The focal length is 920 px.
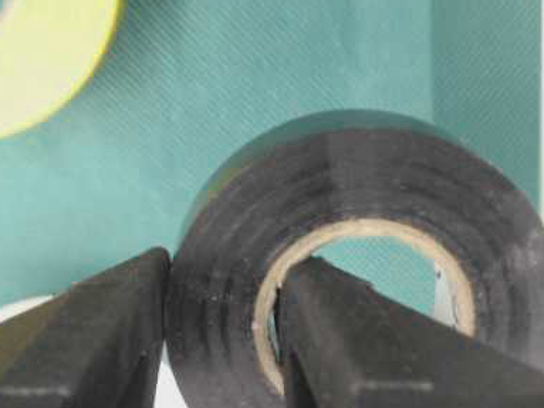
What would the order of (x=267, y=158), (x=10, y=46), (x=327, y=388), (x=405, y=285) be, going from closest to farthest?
(x=327, y=388) → (x=267, y=158) → (x=10, y=46) → (x=405, y=285)

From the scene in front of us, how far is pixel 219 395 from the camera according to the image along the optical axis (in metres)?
0.151

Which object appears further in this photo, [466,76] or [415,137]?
[466,76]

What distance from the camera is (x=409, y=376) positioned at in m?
0.094

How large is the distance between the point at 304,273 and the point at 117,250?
0.100 metres

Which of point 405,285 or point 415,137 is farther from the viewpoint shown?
point 405,285

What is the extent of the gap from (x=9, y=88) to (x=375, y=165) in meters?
0.095

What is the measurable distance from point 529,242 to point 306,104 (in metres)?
0.086

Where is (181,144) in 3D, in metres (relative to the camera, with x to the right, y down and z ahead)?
(-0.022, -0.014, 0.221)

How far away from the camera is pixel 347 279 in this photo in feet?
0.447

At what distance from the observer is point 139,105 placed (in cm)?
21.8

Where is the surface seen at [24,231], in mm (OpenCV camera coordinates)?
(-61, 7, 224)

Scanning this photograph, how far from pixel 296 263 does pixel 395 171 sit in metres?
0.021

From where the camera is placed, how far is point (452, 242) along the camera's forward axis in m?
0.146

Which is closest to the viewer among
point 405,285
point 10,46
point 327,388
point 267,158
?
point 327,388

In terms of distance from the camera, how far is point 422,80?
0.723 feet

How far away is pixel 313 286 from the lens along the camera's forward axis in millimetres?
129

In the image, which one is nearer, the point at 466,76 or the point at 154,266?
the point at 154,266

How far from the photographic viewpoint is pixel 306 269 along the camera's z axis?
0.139 metres

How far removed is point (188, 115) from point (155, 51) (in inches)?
0.65

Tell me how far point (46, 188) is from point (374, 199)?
0.105m

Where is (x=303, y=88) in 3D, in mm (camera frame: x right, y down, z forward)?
(7, -27, 219)

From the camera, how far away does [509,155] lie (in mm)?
227
